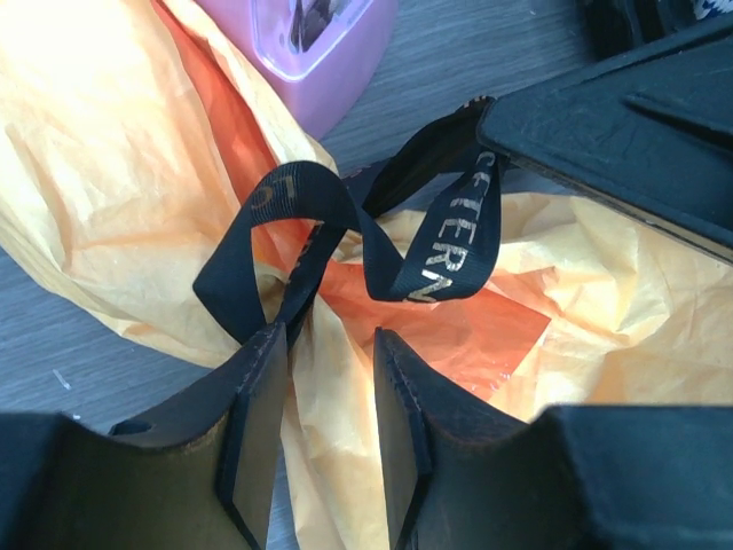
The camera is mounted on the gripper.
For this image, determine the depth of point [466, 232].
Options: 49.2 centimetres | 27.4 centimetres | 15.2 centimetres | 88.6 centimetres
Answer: 15.2 centimetres
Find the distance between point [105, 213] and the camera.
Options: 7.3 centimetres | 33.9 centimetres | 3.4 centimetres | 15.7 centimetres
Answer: 15.7 centimetres
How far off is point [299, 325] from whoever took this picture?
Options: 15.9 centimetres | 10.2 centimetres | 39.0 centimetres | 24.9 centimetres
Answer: 15.9 centimetres
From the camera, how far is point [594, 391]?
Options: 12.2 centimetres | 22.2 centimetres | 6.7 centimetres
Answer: 22.2 centimetres
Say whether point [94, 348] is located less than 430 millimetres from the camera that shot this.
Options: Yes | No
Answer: Yes
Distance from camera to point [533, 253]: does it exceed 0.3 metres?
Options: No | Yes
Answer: No
